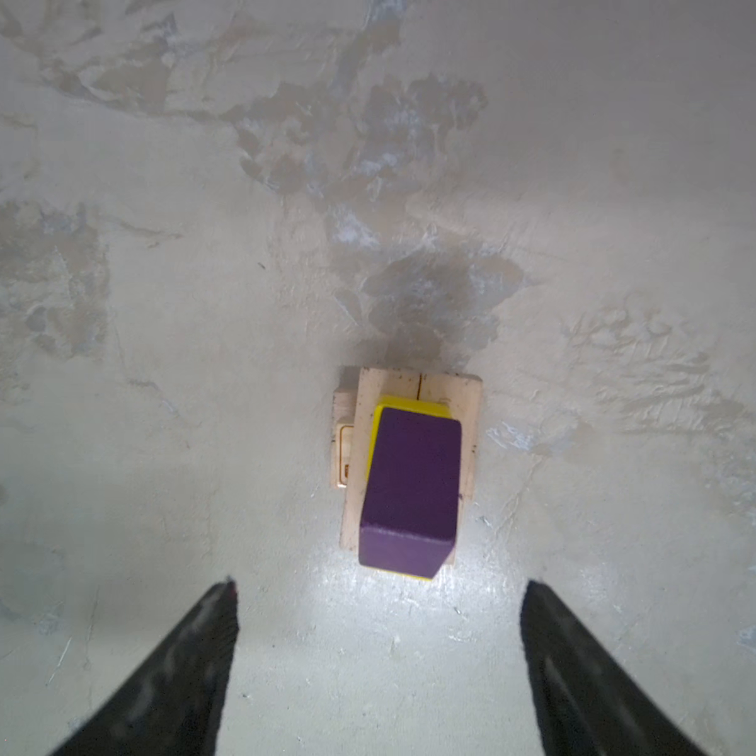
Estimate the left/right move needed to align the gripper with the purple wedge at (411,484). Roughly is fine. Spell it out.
Twelve millimetres right.
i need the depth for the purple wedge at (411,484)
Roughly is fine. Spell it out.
One hundred thirty-seven millimetres.
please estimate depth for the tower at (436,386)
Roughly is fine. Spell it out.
One hundred seventy-one millimetres.
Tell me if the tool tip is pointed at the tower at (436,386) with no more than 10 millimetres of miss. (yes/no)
No.
